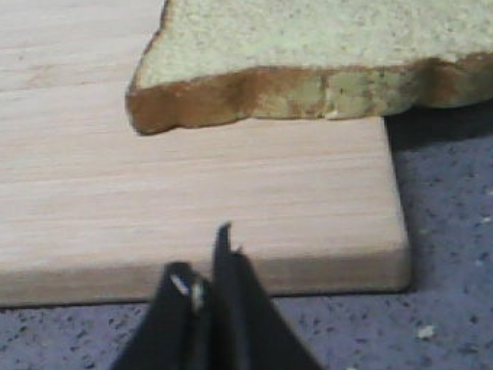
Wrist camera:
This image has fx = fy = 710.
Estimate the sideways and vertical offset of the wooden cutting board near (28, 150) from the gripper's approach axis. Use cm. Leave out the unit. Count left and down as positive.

[+6.6, +3.4]

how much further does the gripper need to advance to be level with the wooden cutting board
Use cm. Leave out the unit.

14.6

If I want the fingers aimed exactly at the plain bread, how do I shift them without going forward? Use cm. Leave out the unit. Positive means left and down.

[-4.8, -0.5]

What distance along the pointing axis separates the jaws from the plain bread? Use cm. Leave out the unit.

15.8

